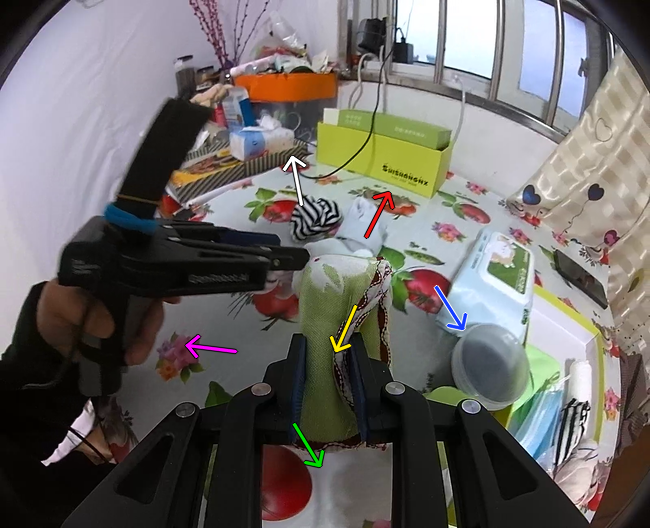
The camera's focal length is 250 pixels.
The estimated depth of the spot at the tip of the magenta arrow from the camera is 21.5 centimeters.
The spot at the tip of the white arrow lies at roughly 52.7 centimeters from the camera.
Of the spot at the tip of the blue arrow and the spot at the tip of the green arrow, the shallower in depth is the spot at the tip of the green arrow.
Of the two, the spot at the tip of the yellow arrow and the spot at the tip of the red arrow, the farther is the spot at the tip of the red arrow.
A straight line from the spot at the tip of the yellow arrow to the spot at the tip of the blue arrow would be 14.8 centimeters long.
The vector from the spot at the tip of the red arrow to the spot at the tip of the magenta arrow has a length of 39.7 centimeters.
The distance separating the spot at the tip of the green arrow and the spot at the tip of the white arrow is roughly 56.7 centimeters.
